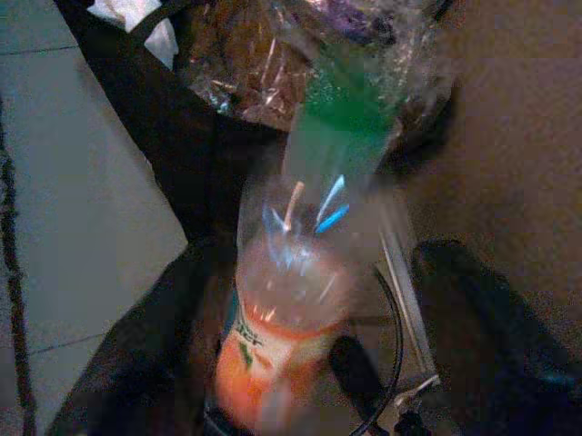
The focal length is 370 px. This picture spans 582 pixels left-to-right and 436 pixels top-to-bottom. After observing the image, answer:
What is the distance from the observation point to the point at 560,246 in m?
0.433

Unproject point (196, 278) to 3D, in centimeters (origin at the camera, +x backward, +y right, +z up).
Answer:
(-7.5, -2.0, -1.2)

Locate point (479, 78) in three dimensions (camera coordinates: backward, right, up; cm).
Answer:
(-46.8, 23.5, 17.7)

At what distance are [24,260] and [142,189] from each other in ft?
0.738

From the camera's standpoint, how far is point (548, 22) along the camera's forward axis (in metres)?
0.371

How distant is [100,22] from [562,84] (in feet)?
1.659

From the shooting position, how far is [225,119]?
376 mm

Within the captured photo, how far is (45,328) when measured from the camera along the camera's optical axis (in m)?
0.613

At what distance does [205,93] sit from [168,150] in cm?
8.0

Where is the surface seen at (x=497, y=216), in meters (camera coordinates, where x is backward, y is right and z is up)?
(-0.509, 0.280, 0.001)

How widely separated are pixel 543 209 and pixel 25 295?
2.557ft

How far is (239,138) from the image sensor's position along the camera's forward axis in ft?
1.284

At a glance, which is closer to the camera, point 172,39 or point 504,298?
point 504,298

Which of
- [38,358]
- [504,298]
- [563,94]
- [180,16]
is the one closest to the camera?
[504,298]

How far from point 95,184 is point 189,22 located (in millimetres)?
360

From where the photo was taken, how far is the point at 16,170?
2.120 ft

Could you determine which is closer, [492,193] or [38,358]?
[492,193]

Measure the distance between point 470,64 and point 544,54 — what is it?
0.100 m

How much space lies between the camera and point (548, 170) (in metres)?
0.417

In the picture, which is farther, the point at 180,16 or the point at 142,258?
the point at 142,258

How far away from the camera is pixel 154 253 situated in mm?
667

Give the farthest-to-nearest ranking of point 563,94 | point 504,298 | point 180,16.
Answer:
point 180,16, point 563,94, point 504,298

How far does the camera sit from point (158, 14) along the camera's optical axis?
428 mm
